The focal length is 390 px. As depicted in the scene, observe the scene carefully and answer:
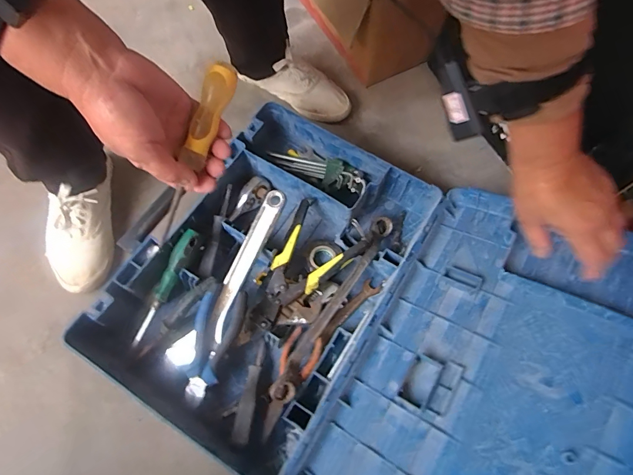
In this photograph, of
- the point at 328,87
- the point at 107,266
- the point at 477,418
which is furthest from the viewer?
the point at 328,87

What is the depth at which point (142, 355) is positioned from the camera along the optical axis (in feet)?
1.727

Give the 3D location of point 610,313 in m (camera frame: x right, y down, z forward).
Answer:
(0.322, 0.082, 0.425)

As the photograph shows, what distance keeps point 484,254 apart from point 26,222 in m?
0.722

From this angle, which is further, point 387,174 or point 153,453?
point 387,174

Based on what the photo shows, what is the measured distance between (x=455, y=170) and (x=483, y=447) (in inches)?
18.11

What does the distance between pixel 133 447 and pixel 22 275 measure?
321 millimetres

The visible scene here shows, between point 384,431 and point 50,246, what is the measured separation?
0.550 meters

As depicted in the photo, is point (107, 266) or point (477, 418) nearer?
point (477, 418)

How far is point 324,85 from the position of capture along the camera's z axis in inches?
28.26

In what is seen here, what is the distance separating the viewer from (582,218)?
0.348m

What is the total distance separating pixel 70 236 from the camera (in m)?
0.587

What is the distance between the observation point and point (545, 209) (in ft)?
1.168

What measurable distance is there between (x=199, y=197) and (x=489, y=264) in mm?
411

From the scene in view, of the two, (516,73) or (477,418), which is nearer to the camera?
(516,73)

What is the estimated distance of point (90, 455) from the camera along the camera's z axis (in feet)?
1.714

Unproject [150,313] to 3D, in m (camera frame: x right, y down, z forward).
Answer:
(-0.228, 0.103, 0.535)

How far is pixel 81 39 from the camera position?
10.76 inches

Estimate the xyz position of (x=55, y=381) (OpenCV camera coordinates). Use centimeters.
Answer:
(-37.0, 20.4, 55.4)

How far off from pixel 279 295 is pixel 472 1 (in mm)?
408

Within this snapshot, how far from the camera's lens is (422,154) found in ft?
2.392

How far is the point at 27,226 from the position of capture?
65.0 cm

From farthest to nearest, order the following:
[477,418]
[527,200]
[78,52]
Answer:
[477,418] → [527,200] → [78,52]
